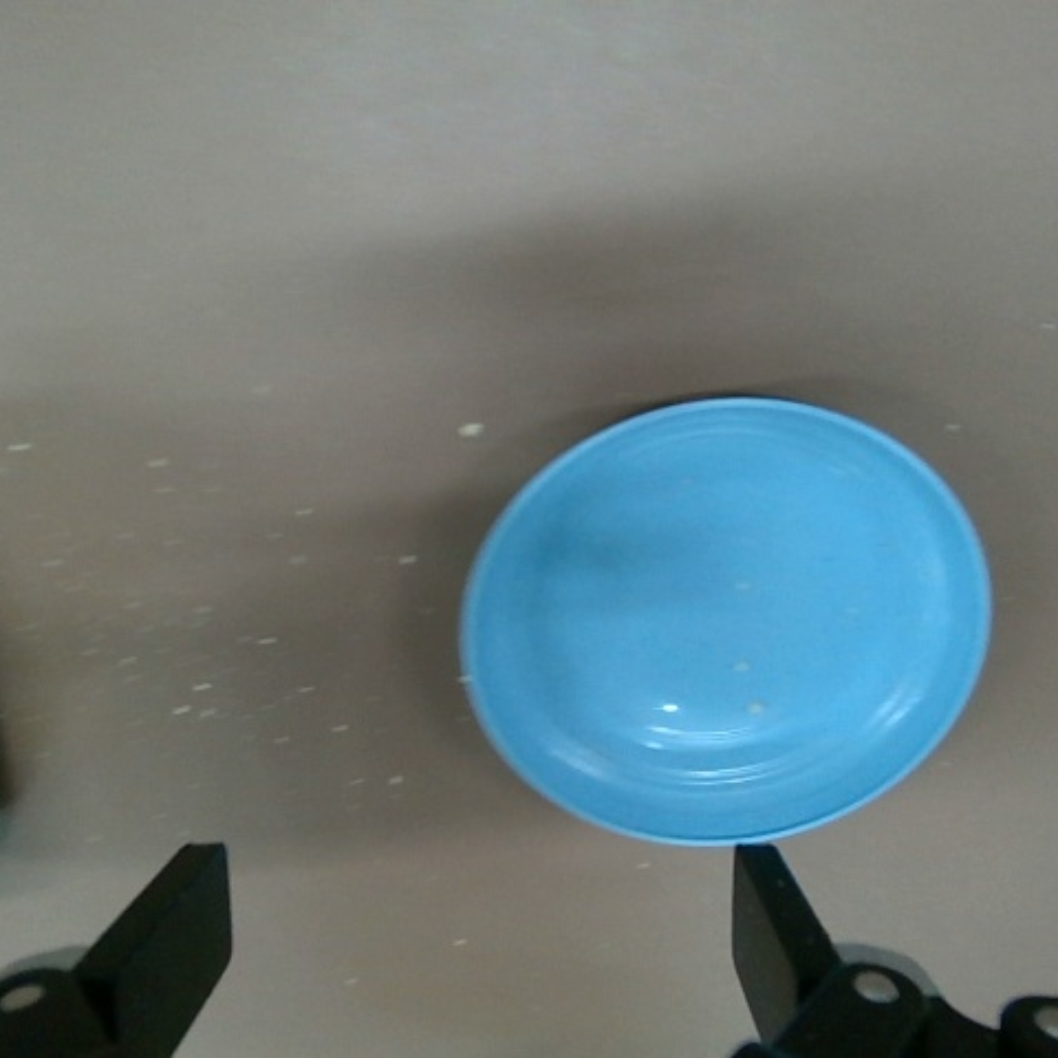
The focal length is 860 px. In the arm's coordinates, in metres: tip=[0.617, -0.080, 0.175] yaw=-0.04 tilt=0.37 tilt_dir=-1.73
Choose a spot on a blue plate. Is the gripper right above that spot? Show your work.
Blue plate: at (730, 605)
Where the gripper would land: (529, 501)
Error right in the picture ≈ 0.080 m
Error up in the picture ≈ -0.051 m
Picture right, in the arm's axes = (cos(yaw), sin(yaw)) = (cos(-0.04), sin(-0.04)) = (0.999, -0.040)
Picture up, in the arm's axes = (-sin(yaw), cos(yaw)) = (0.040, 0.999)
Move = error right · picture right + error up · picture up = 0.080 · (0.999, -0.040) + (-0.051) · (0.040, 0.999) = (0.078, -0.054) m
New position = tip + move = (0.617, -0.080) + (0.078, -0.054) = (0.695, -0.134) m
Length of the move = √(0.078² + (-0.054)²) = 0.095 m
Lined up (within 0.02 m)? 0.095 ≥ 0.02, so no
